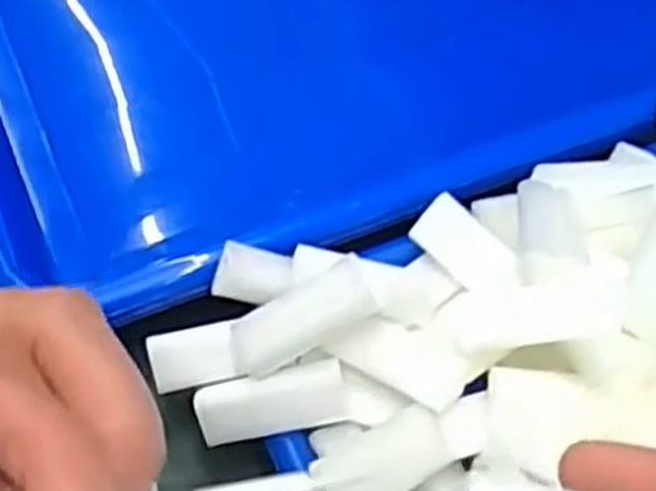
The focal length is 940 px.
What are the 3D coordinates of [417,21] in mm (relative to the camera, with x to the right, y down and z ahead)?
(49, -123, 531)

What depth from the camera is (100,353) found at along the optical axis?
0.587 feet

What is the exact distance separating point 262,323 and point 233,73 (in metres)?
0.287

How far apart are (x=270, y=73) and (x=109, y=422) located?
0.395 meters

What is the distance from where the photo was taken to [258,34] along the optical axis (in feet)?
1.743

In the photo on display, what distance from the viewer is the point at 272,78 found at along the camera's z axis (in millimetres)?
546

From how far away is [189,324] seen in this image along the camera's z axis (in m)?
0.298

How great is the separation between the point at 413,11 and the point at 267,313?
293 mm

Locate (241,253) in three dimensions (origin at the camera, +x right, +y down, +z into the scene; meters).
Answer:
(-0.028, 0.003, 0.300)

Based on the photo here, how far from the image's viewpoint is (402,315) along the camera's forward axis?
0.970 feet

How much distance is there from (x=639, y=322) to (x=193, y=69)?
0.337 meters

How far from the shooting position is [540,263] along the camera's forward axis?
0.276 meters

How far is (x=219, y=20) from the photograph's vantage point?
1.711 ft

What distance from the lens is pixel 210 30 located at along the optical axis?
0.525 m

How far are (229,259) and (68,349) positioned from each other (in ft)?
0.411

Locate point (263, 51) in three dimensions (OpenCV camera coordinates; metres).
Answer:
(-0.036, -0.108, 0.538)

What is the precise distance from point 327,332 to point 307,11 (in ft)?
0.937

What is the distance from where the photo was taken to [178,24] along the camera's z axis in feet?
1.700
